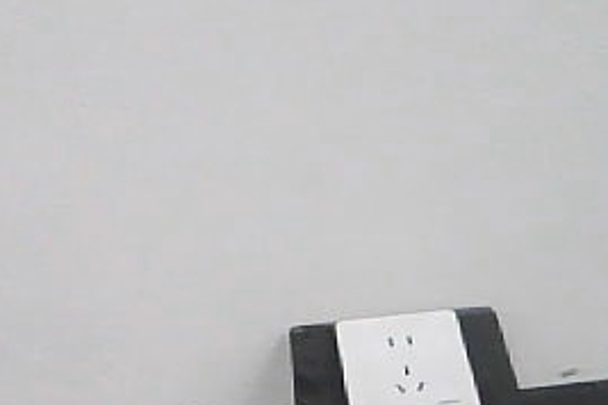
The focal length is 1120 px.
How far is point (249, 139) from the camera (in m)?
0.745
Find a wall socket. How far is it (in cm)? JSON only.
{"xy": [406, 362], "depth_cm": 76.2}
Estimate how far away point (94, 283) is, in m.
0.772
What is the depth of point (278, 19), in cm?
71.7
